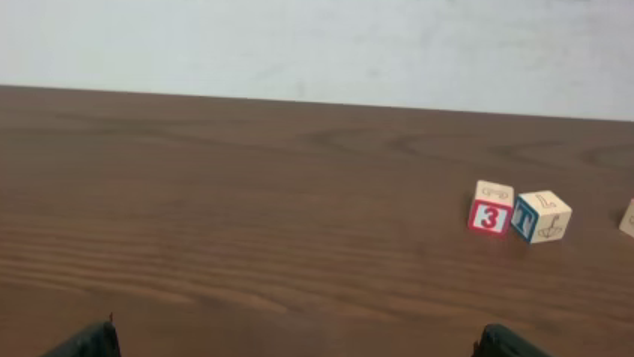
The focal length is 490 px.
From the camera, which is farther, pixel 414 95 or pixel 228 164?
pixel 414 95

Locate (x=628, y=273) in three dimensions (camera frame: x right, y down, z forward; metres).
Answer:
(0.231, 0.071, 0.368)

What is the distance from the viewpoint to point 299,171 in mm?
475

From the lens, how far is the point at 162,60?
59.9cm

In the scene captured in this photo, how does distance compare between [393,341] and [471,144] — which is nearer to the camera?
[393,341]

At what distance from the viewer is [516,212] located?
402 millimetres

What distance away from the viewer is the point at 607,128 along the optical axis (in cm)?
58.5

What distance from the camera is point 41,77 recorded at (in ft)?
2.050

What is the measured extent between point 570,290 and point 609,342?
0.151 feet

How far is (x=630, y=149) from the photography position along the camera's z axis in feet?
1.775

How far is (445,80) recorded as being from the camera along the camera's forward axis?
588 mm

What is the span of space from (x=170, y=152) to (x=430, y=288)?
11.76 inches

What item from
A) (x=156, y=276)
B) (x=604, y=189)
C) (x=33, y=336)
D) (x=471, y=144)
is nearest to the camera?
(x=33, y=336)

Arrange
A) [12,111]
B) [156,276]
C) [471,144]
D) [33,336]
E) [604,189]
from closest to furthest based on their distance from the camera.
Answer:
[33,336], [156,276], [604,189], [471,144], [12,111]

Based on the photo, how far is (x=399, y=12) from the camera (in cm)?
55.0

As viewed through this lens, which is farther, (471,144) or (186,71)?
(186,71)

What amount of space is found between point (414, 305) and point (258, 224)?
14.2 centimetres

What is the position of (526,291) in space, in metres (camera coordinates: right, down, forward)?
(0.148, 0.080, 0.348)

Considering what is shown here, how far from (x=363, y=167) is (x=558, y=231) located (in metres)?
0.182

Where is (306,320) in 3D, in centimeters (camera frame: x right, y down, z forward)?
(-0.7, 9.2, 31.8)

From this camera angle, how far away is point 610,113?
0.597 m

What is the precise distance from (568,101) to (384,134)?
234 millimetres

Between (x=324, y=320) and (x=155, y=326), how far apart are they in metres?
0.109
